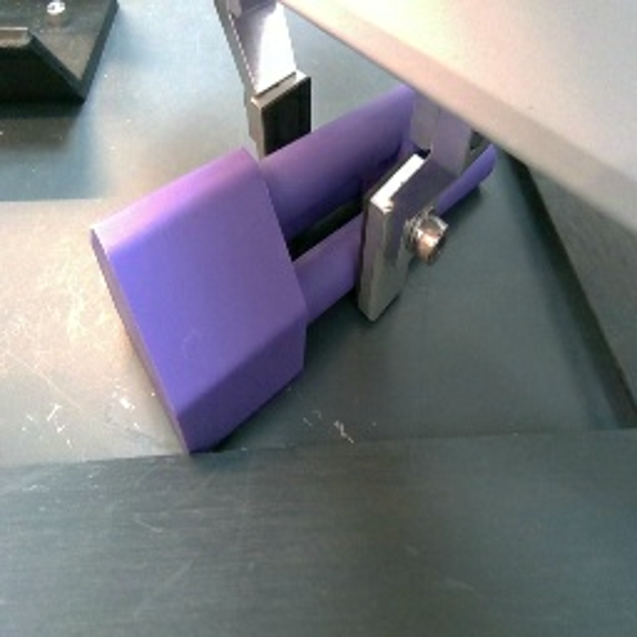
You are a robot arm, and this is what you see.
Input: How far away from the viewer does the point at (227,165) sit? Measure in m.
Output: 0.102 m or so.
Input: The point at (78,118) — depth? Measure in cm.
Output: Its depth is about 18.6 cm.
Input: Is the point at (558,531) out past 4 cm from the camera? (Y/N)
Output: Y
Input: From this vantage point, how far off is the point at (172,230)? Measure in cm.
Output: 9.4 cm from the camera.
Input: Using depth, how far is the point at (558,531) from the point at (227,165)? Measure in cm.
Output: 9.8 cm
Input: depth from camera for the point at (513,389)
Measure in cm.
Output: It's about 12.9 cm away.
